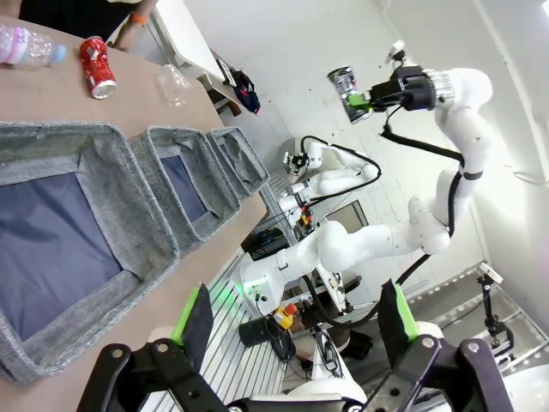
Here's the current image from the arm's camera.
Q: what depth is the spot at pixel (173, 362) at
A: 0.092 m
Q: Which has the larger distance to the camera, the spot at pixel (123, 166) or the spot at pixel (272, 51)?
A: the spot at pixel (272, 51)
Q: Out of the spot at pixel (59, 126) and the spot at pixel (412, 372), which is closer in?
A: the spot at pixel (412, 372)
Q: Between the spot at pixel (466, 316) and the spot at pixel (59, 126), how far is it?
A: 3.871 m
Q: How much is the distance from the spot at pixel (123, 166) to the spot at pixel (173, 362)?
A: 0.375 m
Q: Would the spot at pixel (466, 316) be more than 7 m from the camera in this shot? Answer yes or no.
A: no
